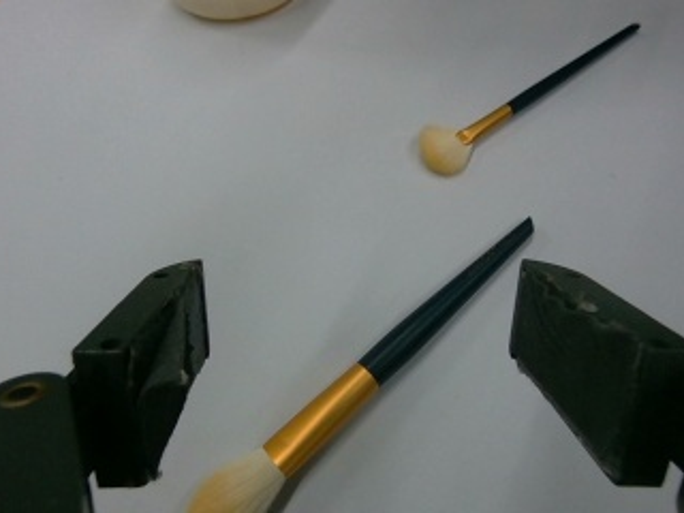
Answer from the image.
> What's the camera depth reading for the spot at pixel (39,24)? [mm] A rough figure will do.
322 mm
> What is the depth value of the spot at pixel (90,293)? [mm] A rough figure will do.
206 mm
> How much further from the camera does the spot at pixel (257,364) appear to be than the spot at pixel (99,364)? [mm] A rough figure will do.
120 mm
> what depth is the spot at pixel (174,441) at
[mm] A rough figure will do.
171 mm
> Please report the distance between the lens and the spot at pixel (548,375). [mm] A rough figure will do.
89 mm
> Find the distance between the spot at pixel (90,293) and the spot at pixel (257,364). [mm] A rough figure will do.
87 mm
